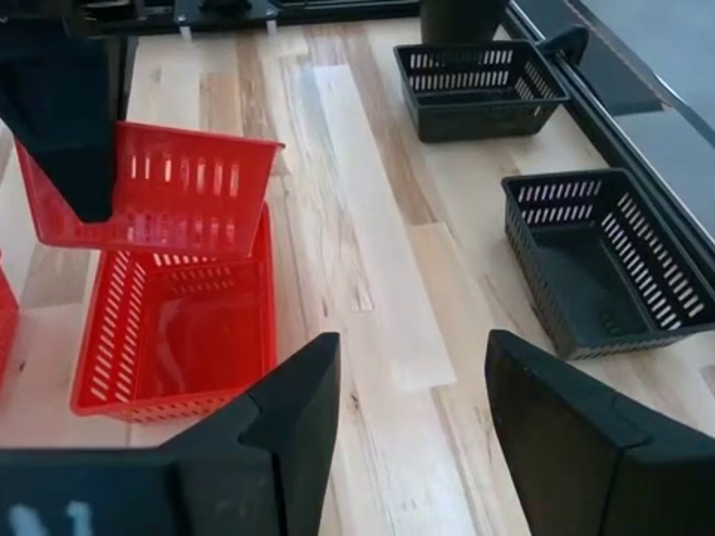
[request] If the gripper were to line up with the red perforated basket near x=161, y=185, would it shift left or right?
[reply] Left.
[request] How far does the hand need to go straight ahead to be even with the red perforated basket in cm?
[reply] 10.8 cm.
[request] In the gripper's own coordinates, how far up or down is the red perforated basket from its approach axis in cm?
[reply] 1.8 cm up.
